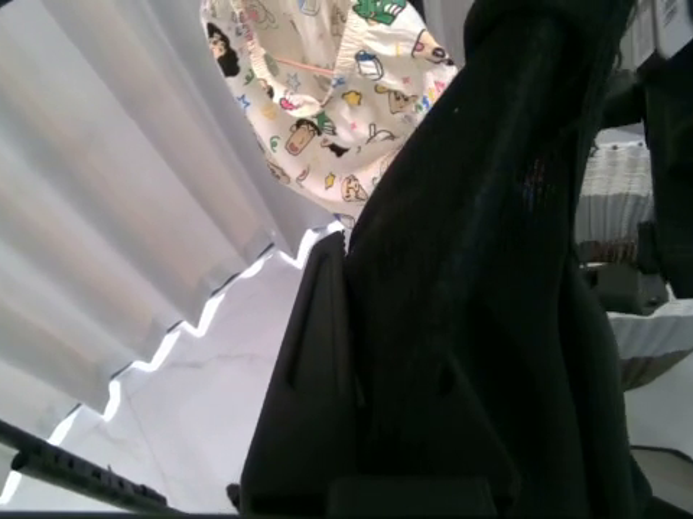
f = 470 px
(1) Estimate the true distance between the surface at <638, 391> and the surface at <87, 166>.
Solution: 1308 mm
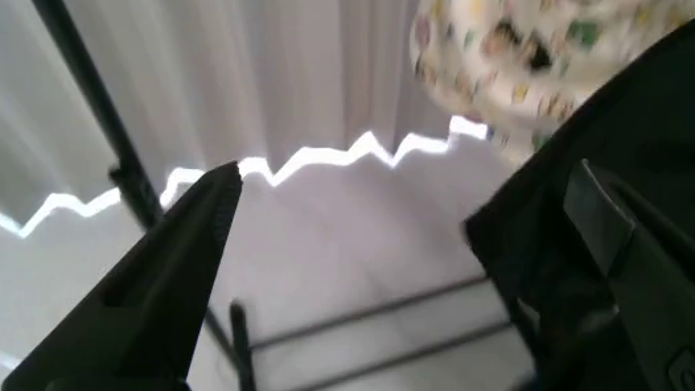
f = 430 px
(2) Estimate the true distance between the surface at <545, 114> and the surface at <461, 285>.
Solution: 756 mm
